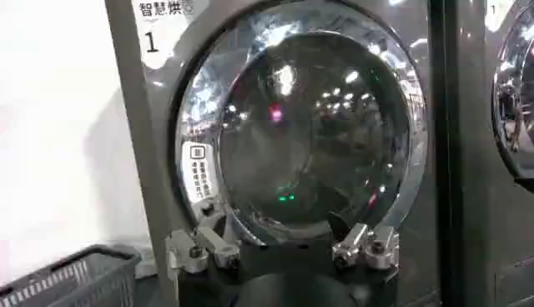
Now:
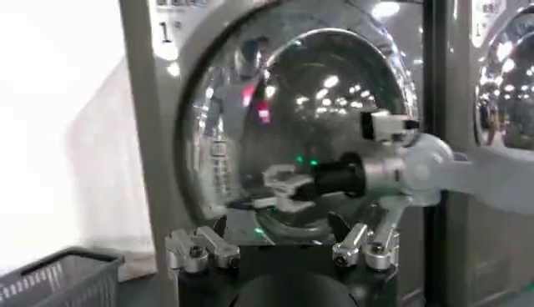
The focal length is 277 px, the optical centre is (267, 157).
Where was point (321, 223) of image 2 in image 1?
[320, 223]
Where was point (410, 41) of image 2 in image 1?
[414, 30]
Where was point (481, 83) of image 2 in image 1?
[502, 68]
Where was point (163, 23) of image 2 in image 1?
[149, 33]
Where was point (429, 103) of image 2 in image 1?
[439, 95]
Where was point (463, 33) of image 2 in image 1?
[478, 16]
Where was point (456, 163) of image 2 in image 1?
moved
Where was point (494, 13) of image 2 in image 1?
out of view
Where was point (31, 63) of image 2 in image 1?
[52, 74]
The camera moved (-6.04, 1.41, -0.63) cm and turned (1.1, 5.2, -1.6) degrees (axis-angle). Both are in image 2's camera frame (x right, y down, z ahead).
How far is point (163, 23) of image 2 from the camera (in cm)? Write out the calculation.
Match in image 1: (149, 33)
Lens distortion: small
Corrected for the turn = (149, 33) rotated by (-1.1, -5.2, 1.6) degrees = (123, 30)
Shift in x = 123 − 163 = -40 px
Pixels from centre = 123 − 267 = -144 px
Depth = (focal length × move right − pixels from centre × move ahead) / shift = (277 × (-6.04) − (-144) × (-0.63)) / (-40) = (-1673.08 − 90.72) / (-40) = -1763.8 / (-40) = 44.1 cm
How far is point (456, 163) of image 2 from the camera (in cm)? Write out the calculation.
Match in image 1: it moved, so can't triangulate
Estimated depth ≈ 39.5 cm
